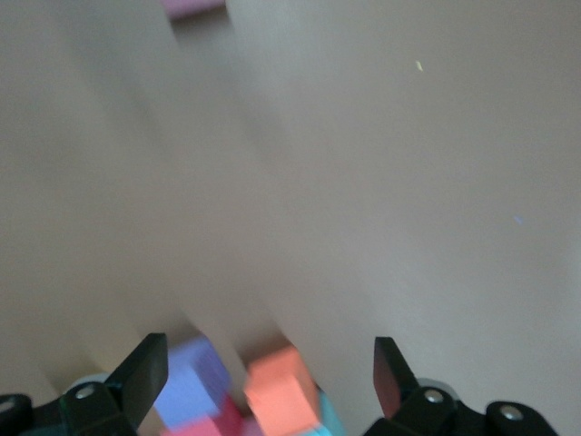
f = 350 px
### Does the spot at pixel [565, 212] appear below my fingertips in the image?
No

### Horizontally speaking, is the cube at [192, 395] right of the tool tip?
No

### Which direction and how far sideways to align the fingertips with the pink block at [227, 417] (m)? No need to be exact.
0.06 to the left

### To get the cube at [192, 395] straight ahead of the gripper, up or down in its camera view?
down

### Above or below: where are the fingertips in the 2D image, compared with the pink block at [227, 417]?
Above

